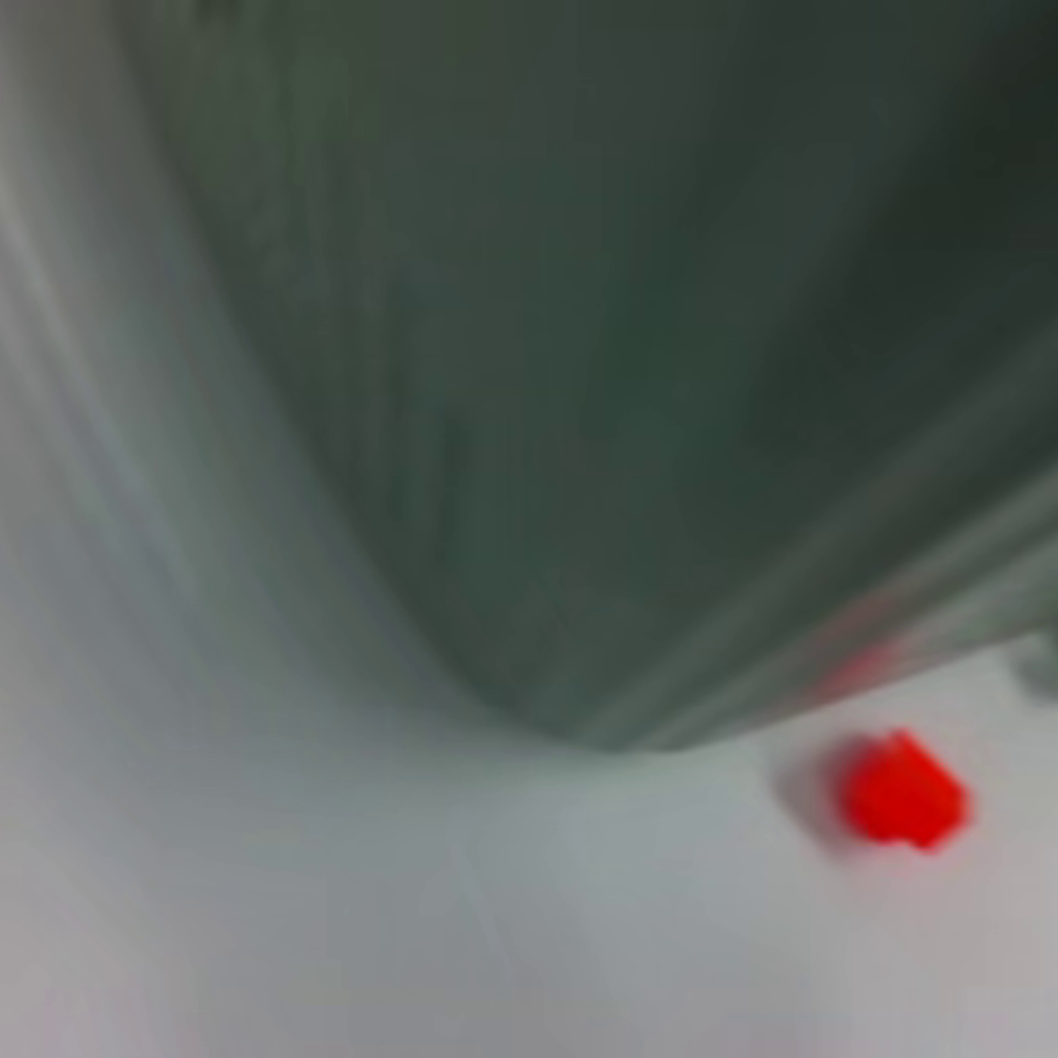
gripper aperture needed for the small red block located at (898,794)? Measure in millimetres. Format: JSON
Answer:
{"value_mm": 18}
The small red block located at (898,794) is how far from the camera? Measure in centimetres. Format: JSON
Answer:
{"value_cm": 21.3}
